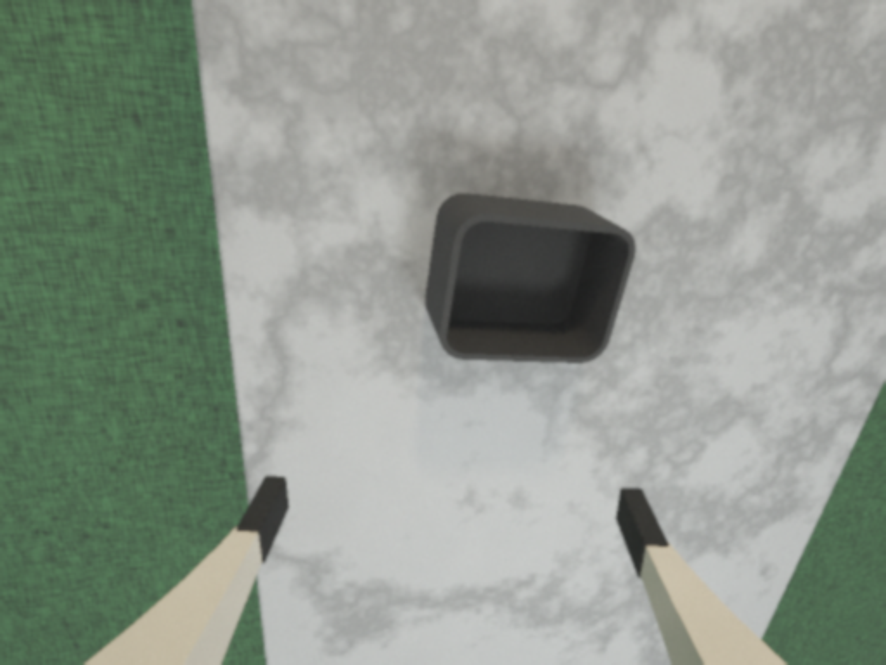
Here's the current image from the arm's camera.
The distance separating the bin located at [525, 279] from the fingertips is 237 mm.
In the end effector's own frame, reaching the surface at [305, 624] takes a move of 127 mm to the left, 309 mm down and 220 mm forward.
Aiming the tool tip at the surface at [224, 103] without moving forward requires 123 mm to the left and 101 mm up.
